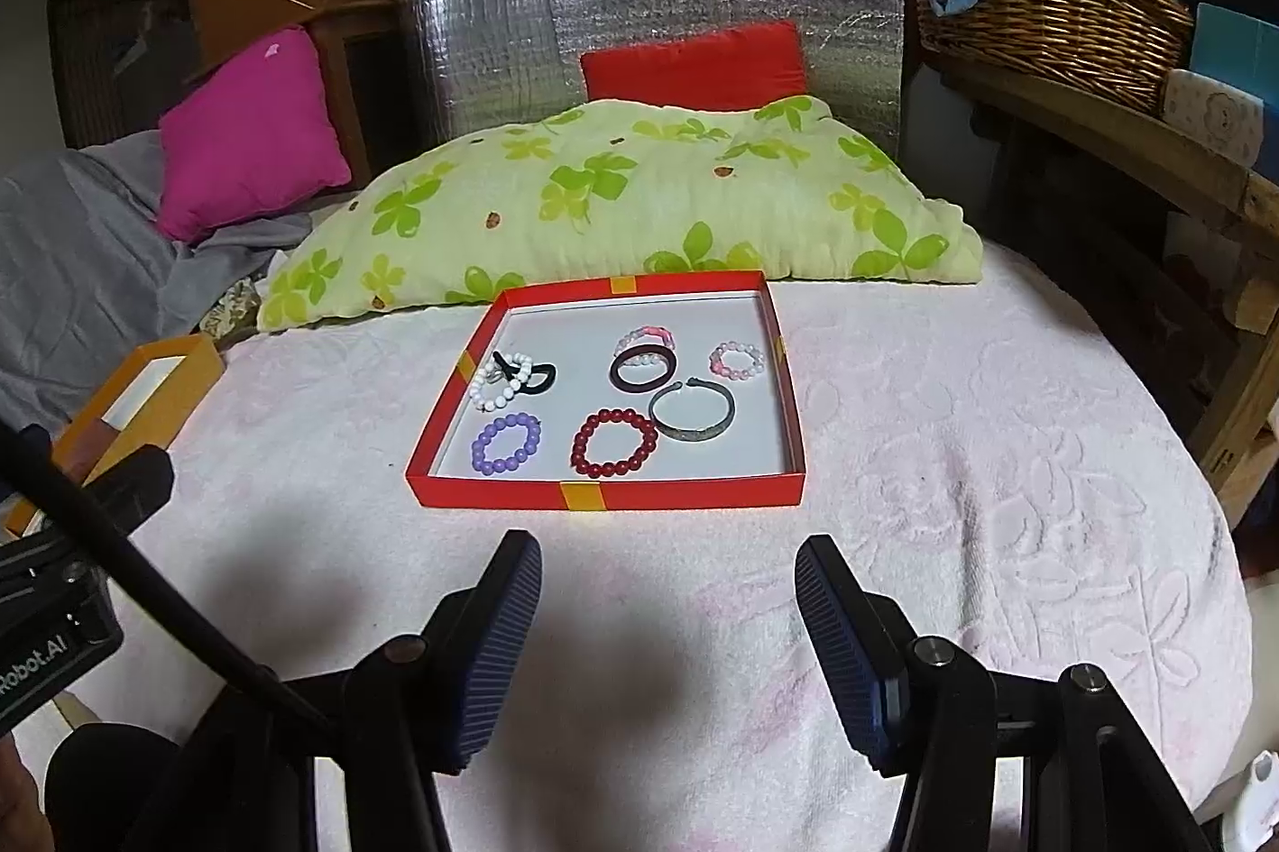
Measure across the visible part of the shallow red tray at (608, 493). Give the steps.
Actual size ≈ 28.2 cm
Edges: (438, 399), (792, 388)
Size in the image = √((792 - 438)² + (399 - 388)²) = 354 px
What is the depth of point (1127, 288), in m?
0.662
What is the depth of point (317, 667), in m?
0.268
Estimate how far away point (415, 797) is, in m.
0.048
